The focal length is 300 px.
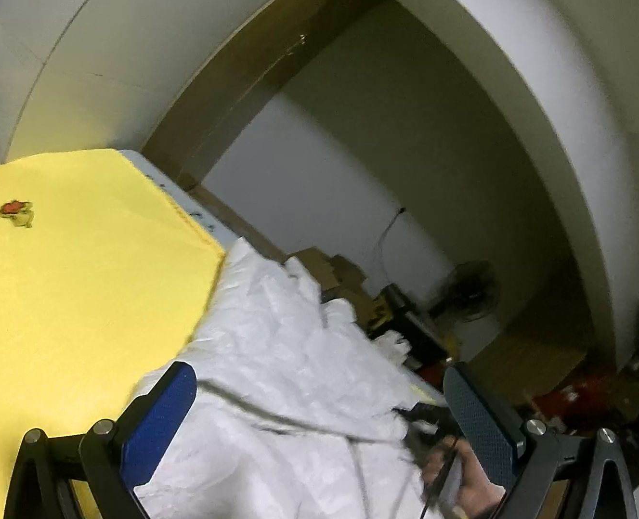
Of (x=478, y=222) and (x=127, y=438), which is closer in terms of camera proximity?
(x=127, y=438)

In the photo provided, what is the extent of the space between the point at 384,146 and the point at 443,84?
0.669 metres

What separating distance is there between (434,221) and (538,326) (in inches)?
53.15

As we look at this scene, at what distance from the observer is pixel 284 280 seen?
626 mm

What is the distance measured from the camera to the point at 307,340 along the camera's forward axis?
0.519 meters

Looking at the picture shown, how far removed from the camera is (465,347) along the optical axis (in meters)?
2.410

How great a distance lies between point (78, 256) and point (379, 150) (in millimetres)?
1898

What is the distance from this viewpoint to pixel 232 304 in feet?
1.419

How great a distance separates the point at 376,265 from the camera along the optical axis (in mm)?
2146

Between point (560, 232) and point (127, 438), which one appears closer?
point (127, 438)

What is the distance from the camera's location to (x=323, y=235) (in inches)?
81.73

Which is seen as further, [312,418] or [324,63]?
[324,63]

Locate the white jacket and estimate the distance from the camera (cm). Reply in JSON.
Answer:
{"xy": [287, 387], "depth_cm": 37.4}

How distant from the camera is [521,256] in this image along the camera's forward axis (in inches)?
83.57

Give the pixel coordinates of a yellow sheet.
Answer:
[61, 300]

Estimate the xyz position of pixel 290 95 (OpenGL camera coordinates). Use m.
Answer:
(-0.195, 1.098, -1.760)

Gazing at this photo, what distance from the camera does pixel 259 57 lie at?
94.7 centimetres

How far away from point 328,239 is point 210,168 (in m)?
0.971

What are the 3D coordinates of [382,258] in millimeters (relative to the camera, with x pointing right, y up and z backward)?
(456, 11, -2132)
